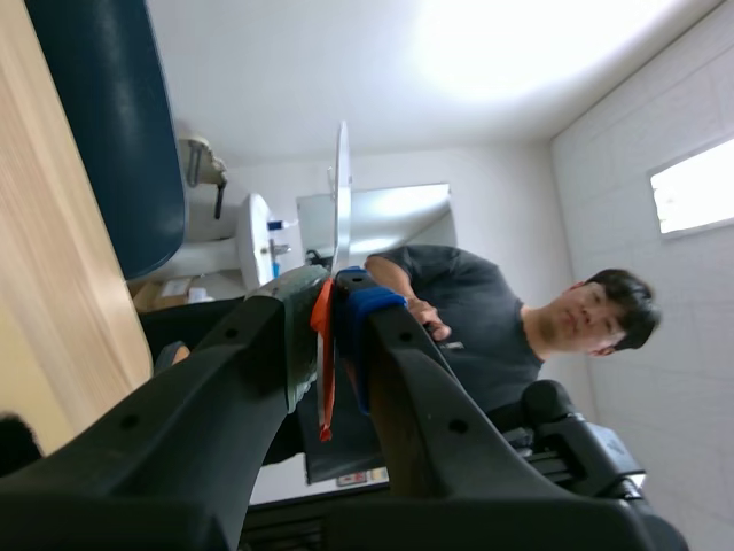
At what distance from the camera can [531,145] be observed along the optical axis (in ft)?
8.882

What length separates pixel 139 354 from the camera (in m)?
0.544

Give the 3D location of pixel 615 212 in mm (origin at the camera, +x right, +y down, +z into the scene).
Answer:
(1216, -299, 2247)

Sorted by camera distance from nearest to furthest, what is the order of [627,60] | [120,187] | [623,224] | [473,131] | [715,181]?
[120,187], [715,181], [627,60], [623,224], [473,131]

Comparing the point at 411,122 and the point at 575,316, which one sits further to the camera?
the point at 411,122

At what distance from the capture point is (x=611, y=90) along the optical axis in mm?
2170

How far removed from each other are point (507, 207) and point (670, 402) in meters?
1.303

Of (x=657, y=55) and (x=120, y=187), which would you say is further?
(x=657, y=55)

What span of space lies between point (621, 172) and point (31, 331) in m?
2.415

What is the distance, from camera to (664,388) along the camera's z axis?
6.795 feet

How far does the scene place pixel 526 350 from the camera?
971 millimetres

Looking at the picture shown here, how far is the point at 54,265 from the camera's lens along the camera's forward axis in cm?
38.2

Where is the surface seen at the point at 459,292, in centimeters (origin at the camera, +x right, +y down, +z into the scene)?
(18.2, 4.3, 96.2)

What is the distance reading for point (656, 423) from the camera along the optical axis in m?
2.144

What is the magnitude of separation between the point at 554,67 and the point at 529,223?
960 mm

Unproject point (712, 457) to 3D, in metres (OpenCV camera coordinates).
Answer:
(1.428, 0.781, 1.866)

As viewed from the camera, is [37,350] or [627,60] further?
[627,60]

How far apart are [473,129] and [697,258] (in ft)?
4.111

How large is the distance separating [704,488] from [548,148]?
1.902 meters

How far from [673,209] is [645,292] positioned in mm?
1317

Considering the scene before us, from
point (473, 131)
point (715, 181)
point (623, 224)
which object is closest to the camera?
point (715, 181)

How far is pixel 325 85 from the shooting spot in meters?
1.892

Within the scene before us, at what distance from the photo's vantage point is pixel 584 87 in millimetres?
2131
